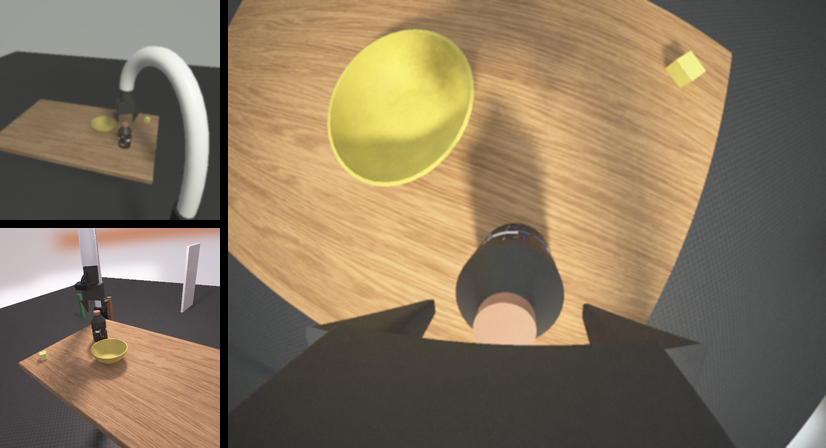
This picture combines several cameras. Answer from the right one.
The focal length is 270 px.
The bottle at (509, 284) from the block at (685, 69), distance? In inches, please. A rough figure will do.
10 inches
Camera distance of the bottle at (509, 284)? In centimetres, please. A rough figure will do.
14 centimetres
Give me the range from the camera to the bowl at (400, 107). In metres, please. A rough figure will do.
0.24 metres
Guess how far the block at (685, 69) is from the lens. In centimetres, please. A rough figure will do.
21 centimetres
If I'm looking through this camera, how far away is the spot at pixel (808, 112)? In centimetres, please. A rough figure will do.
109 centimetres
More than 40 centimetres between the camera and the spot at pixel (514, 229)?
nope
